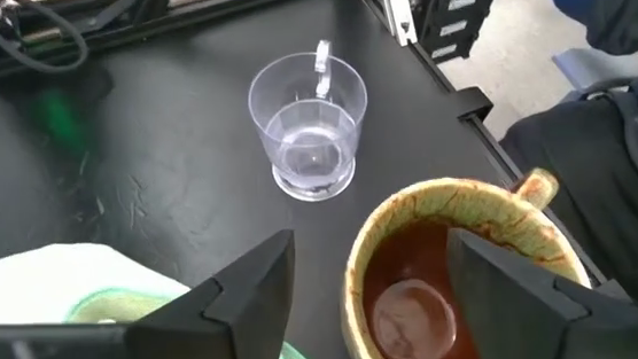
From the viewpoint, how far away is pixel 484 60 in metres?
1.518

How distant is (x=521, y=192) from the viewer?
0.181 metres

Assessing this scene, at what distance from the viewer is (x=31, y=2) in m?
0.344

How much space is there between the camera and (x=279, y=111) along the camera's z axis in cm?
26.2

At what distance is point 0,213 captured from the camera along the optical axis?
0.299 metres

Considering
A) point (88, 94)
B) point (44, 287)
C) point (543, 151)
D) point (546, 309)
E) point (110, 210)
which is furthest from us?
point (543, 151)

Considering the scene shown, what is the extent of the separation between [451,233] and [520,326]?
0.035 m

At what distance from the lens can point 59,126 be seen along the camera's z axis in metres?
0.338

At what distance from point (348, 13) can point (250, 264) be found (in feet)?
1.250

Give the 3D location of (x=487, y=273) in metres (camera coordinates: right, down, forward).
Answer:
(0.038, 0.021, 0.080)

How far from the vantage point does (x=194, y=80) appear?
1.182 ft

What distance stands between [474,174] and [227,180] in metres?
0.204

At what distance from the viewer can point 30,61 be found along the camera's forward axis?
0.342 m

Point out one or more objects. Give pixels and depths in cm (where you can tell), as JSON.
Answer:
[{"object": "clear glass cup", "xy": [308, 129]}, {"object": "brown mug", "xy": [412, 321], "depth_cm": 24.2}]

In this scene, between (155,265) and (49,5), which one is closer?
(155,265)

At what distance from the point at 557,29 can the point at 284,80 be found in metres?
1.840

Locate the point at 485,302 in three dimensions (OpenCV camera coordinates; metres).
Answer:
(0.038, 0.028, 0.081)

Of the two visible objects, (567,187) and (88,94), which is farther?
(567,187)
